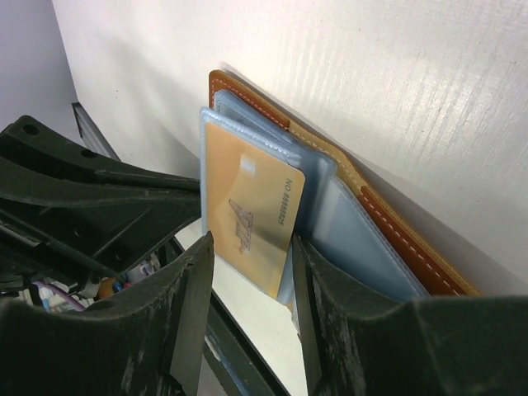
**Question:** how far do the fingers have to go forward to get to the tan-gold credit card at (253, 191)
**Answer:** 1.3 cm

